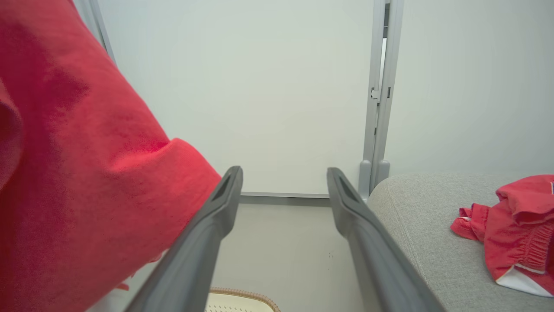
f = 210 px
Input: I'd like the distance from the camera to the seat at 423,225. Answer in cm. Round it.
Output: Around 34cm
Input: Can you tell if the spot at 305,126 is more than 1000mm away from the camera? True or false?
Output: False
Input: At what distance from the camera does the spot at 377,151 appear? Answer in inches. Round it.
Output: Around 31in
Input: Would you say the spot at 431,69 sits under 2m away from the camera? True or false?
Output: True
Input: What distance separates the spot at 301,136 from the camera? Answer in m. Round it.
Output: Around 0.81m
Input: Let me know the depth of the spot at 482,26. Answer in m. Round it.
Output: Around 0.57m
